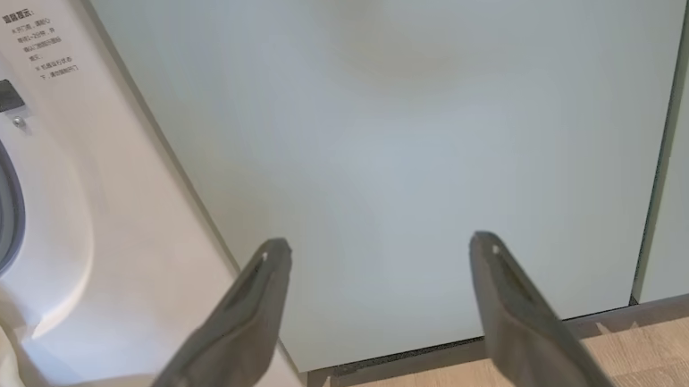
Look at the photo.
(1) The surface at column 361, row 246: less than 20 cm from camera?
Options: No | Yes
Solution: No
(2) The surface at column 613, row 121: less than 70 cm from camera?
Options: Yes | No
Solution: Yes
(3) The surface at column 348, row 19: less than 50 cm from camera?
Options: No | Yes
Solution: Yes
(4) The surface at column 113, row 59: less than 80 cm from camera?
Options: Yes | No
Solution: Yes
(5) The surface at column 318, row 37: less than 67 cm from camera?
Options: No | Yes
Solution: Yes
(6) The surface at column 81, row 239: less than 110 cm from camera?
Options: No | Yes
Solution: Yes
